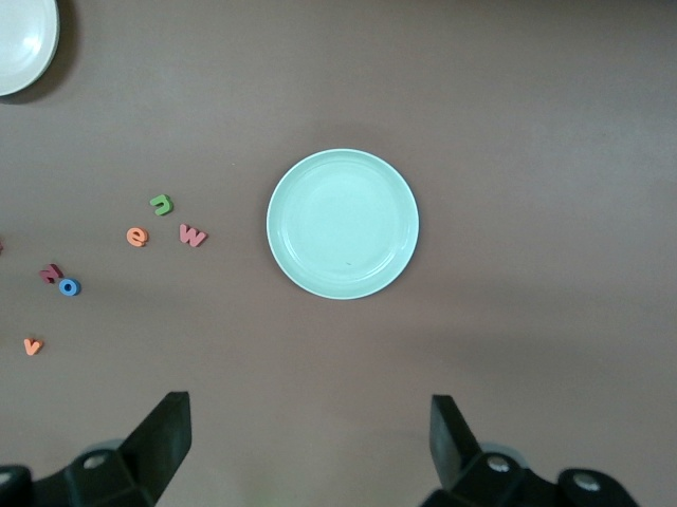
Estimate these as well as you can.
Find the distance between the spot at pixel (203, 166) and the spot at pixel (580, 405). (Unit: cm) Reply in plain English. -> The direct distance between the spot at pixel (203, 166) and the spot at pixel (580, 405) works out to 64.0 cm.
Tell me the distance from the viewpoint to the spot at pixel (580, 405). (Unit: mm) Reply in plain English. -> The spot at pixel (580, 405) lies at roughly 599 mm from the camera.
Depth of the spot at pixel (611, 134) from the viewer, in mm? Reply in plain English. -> The camera sees the spot at pixel (611, 134) at a depth of 528 mm.
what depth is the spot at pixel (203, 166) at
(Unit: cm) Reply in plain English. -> The z-distance from the camera to the spot at pixel (203, 166) is 55.1 cm.
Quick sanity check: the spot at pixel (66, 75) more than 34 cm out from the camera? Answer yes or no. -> Yes
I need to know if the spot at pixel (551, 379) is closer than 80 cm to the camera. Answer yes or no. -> Yes
